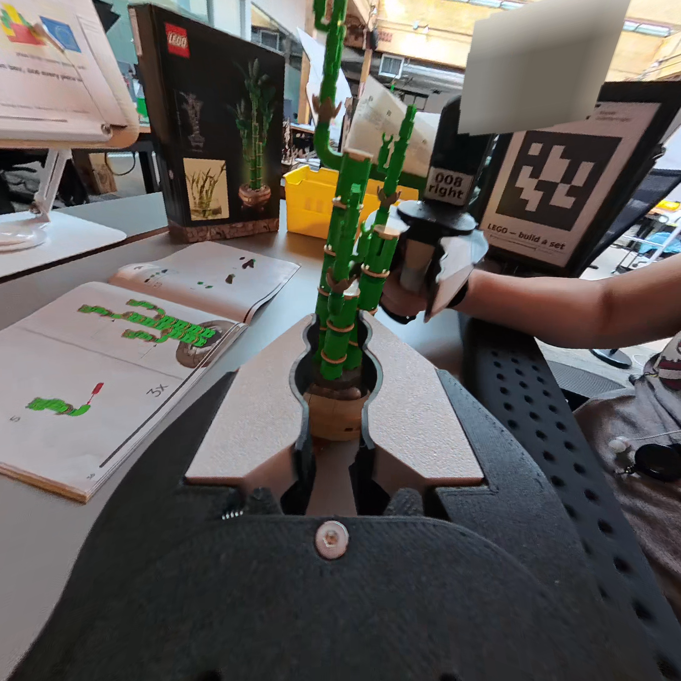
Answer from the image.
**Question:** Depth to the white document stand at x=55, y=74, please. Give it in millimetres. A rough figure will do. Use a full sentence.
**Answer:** The white document stand at x=55, y=74 is at a depth of 310 mm.

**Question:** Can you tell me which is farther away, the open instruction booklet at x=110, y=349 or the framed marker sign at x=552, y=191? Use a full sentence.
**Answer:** When the open instruction booklet at x=110, y=349 and the framed marker sign at x=552, y=191 are compared by camera distance, the farther is the framed marker sign.

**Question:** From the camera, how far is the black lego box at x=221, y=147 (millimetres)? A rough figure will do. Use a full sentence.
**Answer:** The black lego box at x=221, y=147 lies at roughly 429 mm from the camera.

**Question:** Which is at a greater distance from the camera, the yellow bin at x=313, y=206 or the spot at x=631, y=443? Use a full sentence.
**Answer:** Comparing the yellow bin at x=313, y=206 with the spot at x=631, y=443, the object at greater depth is the yellow bin at x=313, y=206.

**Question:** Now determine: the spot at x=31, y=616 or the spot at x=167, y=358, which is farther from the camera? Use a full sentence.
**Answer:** Comparing how far the spot at x=31, y=616 and the spot at x=167, y=358 are from the camera, the farther is the spot at x=167, y=358.

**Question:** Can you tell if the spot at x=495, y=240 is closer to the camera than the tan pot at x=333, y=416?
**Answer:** nope

